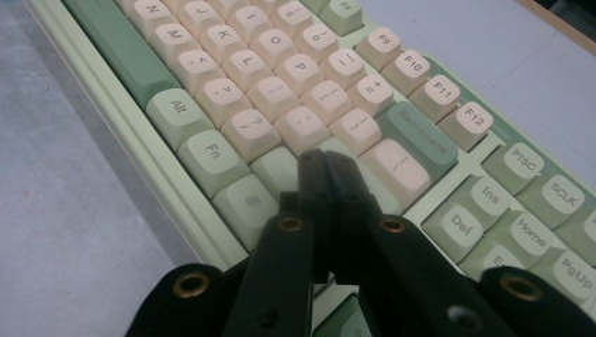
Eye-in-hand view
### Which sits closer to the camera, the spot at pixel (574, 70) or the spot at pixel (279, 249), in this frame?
The spot at pixel (279, 249).

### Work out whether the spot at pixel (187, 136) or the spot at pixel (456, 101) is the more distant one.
The spot at pixel (456, 101).

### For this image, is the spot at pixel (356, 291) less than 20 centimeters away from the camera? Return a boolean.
True

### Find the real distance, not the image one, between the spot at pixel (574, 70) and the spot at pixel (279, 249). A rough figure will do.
About 33 centimeters.

